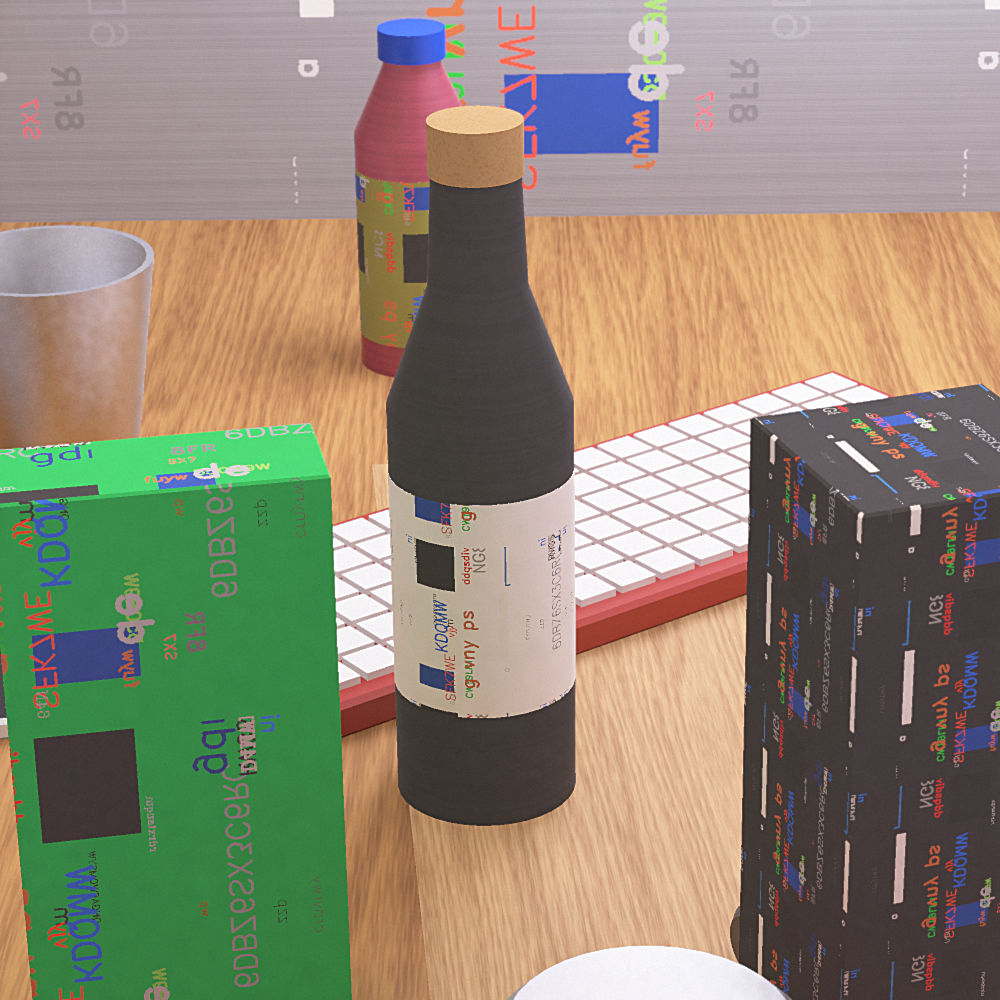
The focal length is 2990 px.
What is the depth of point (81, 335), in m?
1.184
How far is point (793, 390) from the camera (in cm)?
128.3
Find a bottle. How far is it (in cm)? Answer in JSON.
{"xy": [481, 503], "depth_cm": 93.5}
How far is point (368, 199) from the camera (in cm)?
132.4
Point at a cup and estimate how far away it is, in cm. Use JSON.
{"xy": [72, 335], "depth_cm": 118.2}
